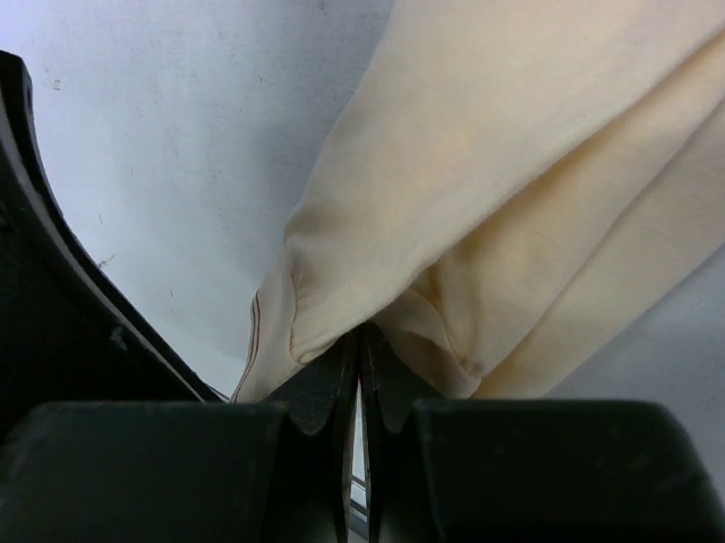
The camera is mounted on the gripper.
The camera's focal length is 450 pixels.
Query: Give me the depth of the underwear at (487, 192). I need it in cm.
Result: 11.9 cm
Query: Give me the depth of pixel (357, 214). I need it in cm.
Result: 13.8 cm
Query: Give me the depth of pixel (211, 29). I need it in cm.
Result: 17.7 cm
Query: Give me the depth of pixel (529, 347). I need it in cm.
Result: 12.8 cm
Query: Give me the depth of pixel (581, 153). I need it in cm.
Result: 11.0 cm
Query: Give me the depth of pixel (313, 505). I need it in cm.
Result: 5.7 cm
